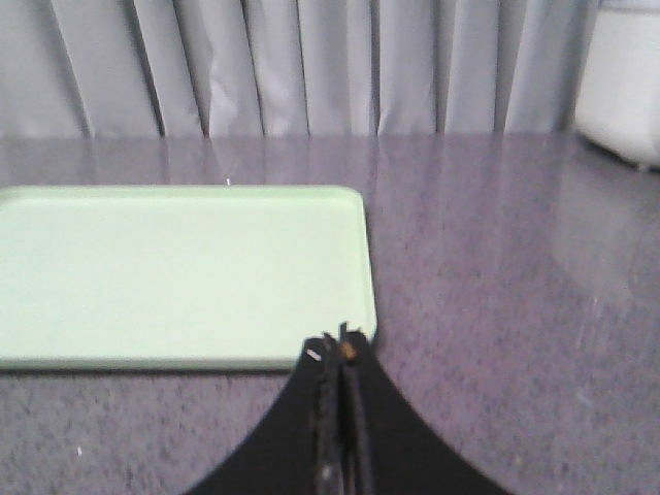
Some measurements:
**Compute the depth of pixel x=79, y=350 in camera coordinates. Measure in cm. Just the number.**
30.3

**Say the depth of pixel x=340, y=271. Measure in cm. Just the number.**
38.6

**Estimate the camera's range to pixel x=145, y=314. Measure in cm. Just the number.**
33.6

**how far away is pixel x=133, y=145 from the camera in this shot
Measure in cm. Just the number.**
71.5

